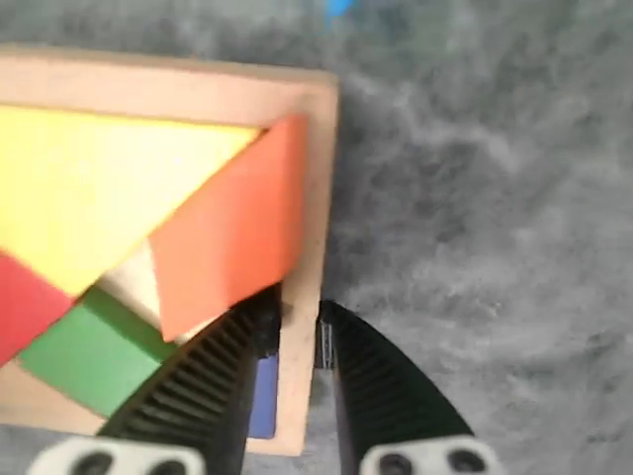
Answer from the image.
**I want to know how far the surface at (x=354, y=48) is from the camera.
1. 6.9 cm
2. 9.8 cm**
2

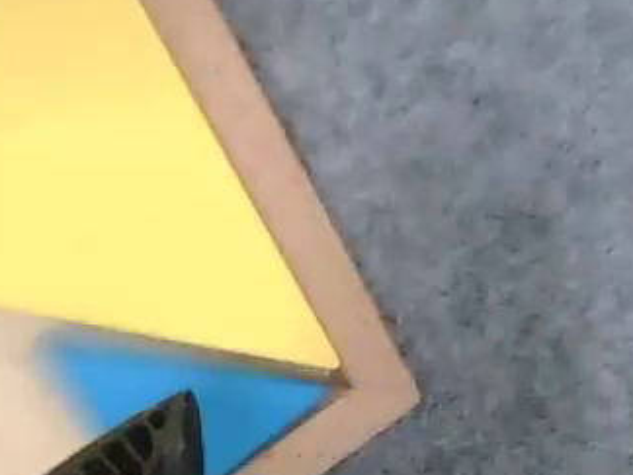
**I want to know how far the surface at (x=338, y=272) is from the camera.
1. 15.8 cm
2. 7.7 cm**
1

